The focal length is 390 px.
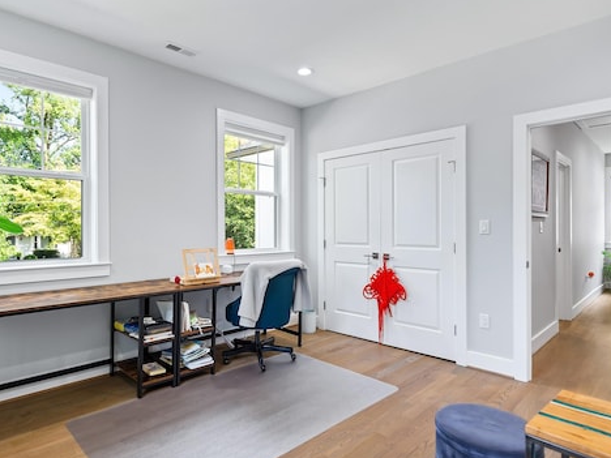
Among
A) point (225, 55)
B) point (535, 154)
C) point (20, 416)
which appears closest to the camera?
point (20, 416)

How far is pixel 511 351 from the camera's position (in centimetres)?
321

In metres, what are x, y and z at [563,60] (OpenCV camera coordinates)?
(1.91, -1.25, 2.98)

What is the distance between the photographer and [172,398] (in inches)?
107

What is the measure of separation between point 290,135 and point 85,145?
7.59 feet

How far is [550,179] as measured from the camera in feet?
14.3

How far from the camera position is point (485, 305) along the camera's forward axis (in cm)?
337

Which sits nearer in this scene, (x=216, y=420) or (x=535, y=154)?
(x=216, y=420)

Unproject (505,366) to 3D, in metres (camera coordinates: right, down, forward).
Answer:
(1.62, 1.12, 3.22)

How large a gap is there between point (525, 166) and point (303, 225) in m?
2.48

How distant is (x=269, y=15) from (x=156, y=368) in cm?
271

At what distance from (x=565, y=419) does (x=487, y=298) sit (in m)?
2.33

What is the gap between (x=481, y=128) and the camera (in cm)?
339

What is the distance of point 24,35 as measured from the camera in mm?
2663

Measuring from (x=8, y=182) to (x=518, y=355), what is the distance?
13.3 ft

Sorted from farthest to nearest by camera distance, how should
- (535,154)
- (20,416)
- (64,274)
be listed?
(535,154) > (64,274) > (20,416)

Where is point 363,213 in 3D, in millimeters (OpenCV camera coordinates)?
(620, -168, 4222)

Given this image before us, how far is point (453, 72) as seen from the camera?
11.6 feet

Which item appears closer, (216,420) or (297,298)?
(216,420)

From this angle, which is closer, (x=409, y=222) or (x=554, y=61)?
(x=554, y=61)

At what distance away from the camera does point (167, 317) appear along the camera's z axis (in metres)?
3.01

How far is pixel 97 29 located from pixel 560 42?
3.47 metres

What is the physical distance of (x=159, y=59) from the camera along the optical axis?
3384 mm
